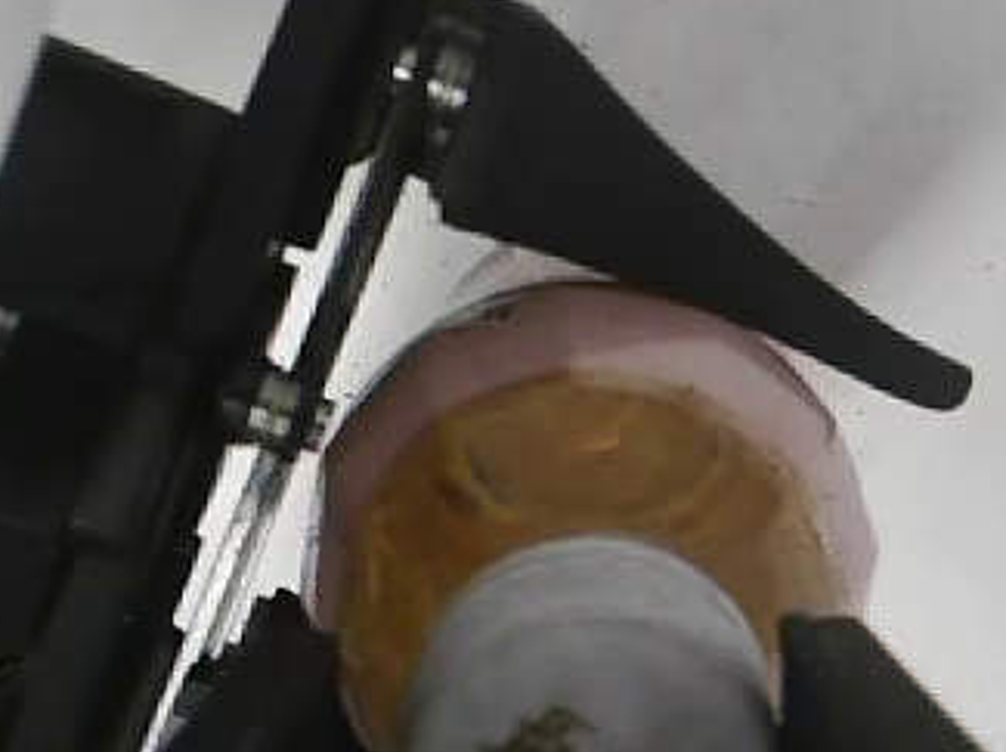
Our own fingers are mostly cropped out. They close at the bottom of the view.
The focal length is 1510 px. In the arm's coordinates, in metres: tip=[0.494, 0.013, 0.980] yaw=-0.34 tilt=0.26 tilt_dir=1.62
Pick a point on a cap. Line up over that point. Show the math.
Cap: at (592, 747)
Spot straight below the gripper: (562, 741)
Gap right in the image ≈ 0.003 m
Gap up in the image ≈ 0.005 m
Image right, in the arm's axes = (cos(yaw), sin(yaw)) = (cos(-0.34), sin(-0.34)) = (0.943, -0.333)
Image up, in the arm's axes = (-sin(yaw), cos(yaw)) = (0.333, 0.943)
Move = gap right × image right + gap up × image up = 0.003 × (0.943, -0.333) + 0.005 × (0.333, 0.943) = (0.004, 0.004) m
Goal = tip + move = (0.494, 0.013) + (0.004, 0.004) = (0.498, 0.017) m
Length of the move = √(0.004² + 0.004²) = 0.006 m
Lined up before the move (within 0.02 m)? 0.006 < 0.02, so yes
